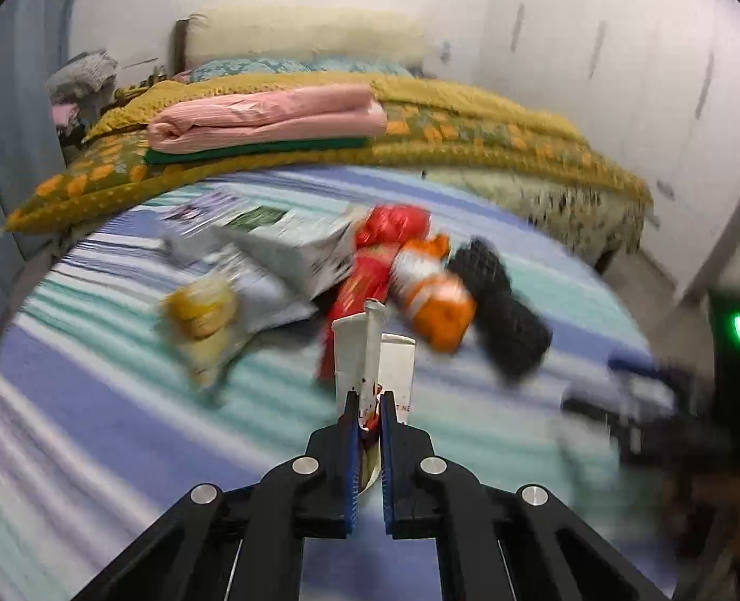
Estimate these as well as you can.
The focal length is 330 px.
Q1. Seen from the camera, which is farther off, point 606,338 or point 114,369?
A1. point 606,338

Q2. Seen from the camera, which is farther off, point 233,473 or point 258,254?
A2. point 258,254

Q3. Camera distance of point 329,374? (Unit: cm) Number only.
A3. 20.0

